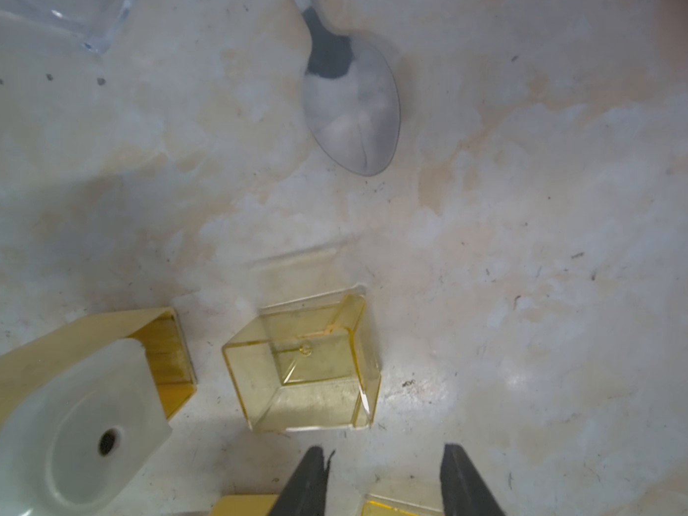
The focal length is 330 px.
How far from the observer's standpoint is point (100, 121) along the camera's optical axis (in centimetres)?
16.4

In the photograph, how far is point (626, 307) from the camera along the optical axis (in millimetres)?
139

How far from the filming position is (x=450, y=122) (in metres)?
0.133

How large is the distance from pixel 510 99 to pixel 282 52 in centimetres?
9.4

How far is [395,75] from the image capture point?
0.132 metres

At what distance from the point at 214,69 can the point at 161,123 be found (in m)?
0.034

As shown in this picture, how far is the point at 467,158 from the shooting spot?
0.136m

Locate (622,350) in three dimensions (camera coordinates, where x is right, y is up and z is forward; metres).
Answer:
(0.135, -0.041, 0.144)

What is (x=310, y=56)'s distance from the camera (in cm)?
13.7

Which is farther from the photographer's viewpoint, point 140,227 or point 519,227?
point 140,227

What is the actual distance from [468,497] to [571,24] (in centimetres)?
15.0

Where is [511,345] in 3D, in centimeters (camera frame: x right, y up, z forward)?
(8.3, -4.0, 15.4)

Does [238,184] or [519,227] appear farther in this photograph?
[238,184]

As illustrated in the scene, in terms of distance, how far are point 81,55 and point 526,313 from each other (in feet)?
0.733

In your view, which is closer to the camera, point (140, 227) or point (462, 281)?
point (462, 281)

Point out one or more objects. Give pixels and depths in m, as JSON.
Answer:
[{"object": "yellow tray", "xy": [302, 364], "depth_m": 0.178}, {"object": "yellow sharpener", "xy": [46, 411], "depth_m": 0.113}, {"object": "bench", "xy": [586, 307], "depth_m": 0.142}]

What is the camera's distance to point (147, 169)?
0.166 meters

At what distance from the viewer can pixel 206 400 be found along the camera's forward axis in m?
0.198
